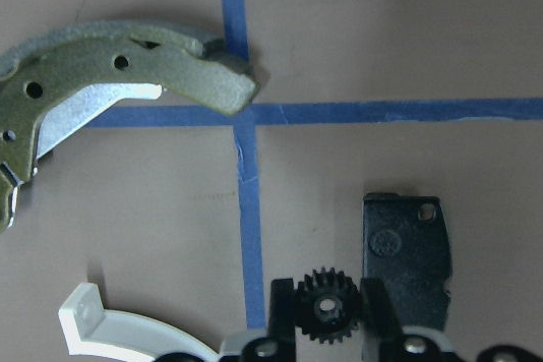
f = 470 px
Find the true width of the gear located at x=328, y=300. Give it in mm. Roughly is fine. Number only.
19
Please report the distance between the lens and the gear located at x=328, y=300. Give it in mm. Roughly is fine. Number only.
145
